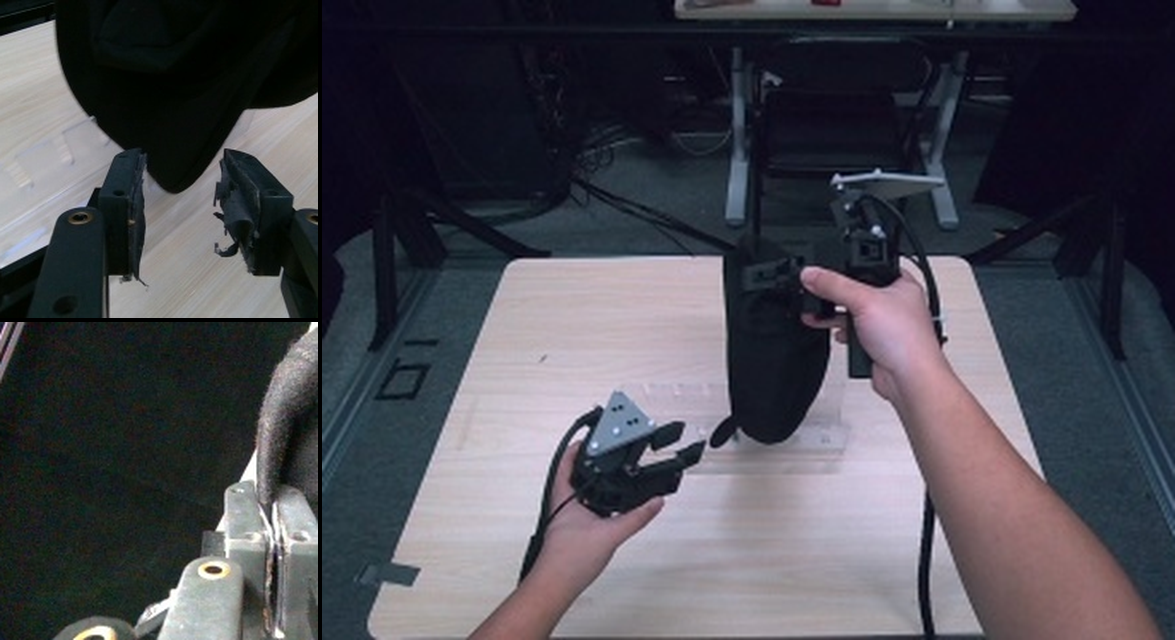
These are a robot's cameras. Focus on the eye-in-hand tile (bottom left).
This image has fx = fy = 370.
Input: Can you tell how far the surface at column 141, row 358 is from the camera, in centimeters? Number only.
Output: 115.3
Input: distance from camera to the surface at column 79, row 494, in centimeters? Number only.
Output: 123.8
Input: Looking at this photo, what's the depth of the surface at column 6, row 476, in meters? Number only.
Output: 1.153
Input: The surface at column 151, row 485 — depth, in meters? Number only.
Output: 1.304
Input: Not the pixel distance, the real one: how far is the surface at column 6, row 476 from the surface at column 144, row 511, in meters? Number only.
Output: 0.436
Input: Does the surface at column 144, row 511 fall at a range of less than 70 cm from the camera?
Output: No
